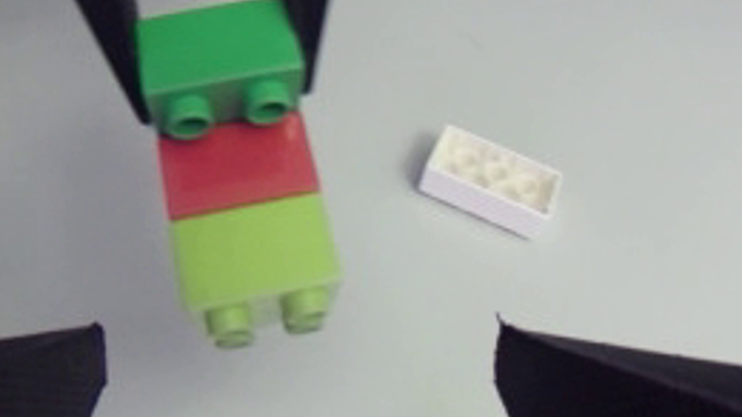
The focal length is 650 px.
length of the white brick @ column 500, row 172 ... 6.6 cm
